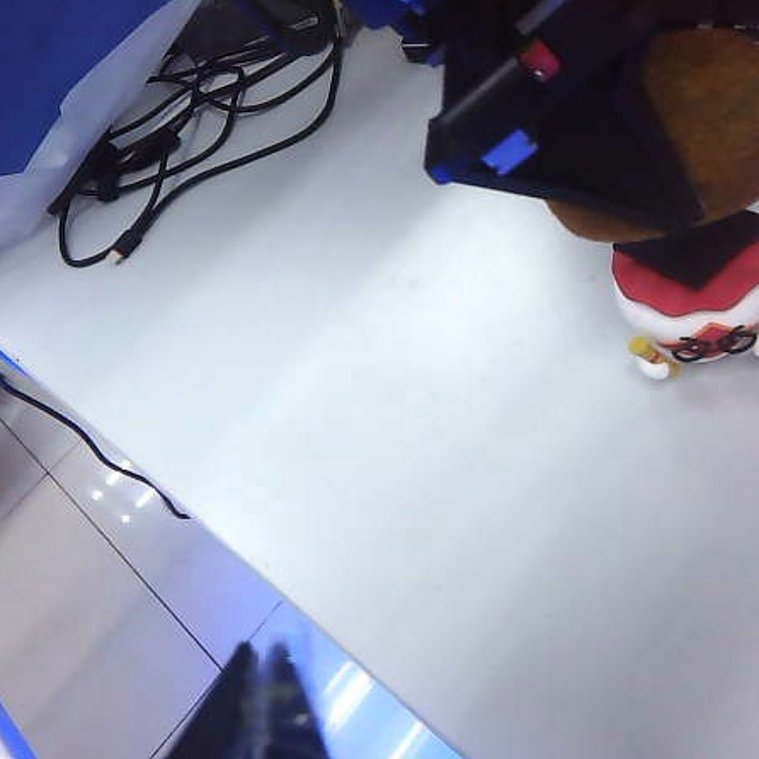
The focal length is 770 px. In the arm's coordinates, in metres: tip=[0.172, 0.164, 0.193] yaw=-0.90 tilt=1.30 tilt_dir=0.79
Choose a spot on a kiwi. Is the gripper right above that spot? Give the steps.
Kiwi: pixel (724, 97)
Where the gripper would land: below the image
Offset right in the image ≈ 0.095 m
Offset up in the image ≈ 0.150 m
Image right, in the arm's axes = (cos(yaw), sin(yaw)) = (cos(-0.90), sin(-0.90)) = (0.622, -0.783)
Image up, in the arm's axes = (-sin(yaw), cos(yaw)) = (0.783, 0.622)
Move = offset right × image right + offset up × image up = 0.095 × (0.622, -0.783) + 0.150 × (0.783, 0.622) = (0.177, 0.019) m
New position = tip + move = (0.172, 0.164) + (0.177, 0.019) = (0.349, 0.183) m
Length of the move = √(0.177² + 0.019²) = 0.178 m
Lined up (within 0.02 m)? 0.178 ≥ 0.02, so no
